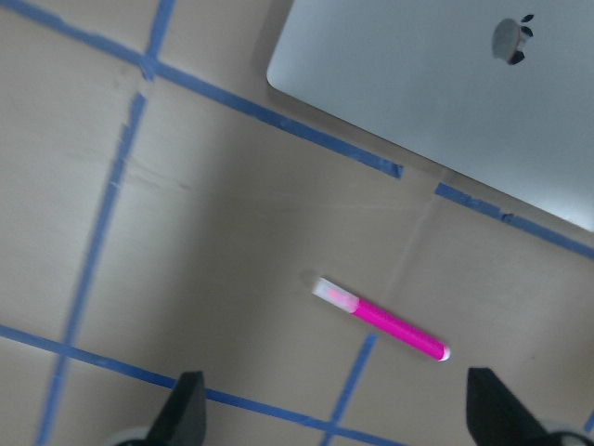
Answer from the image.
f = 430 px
The fingertips would draw even with the pen at pixel x=380, y=319 after a forward move of 21.7 centimetres.
Relative to the gripper, the pen at pixel x=380, y=319 is on the right.
